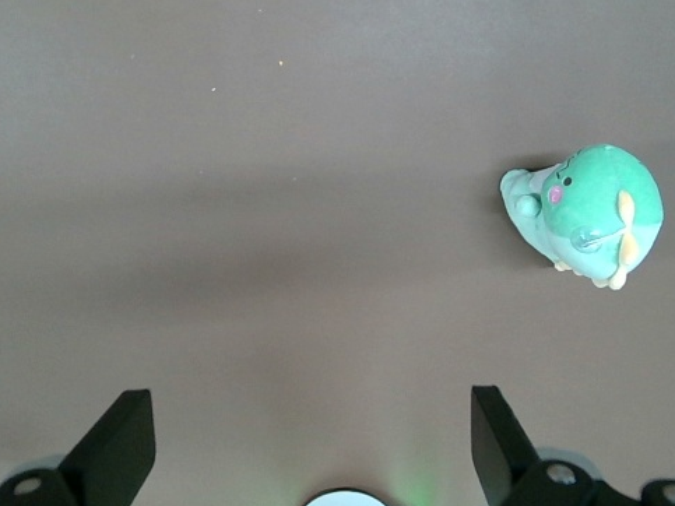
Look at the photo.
Tell the distance of the fingers tips to the green dinosaur plush. In mm, please. Answer: 382 mm
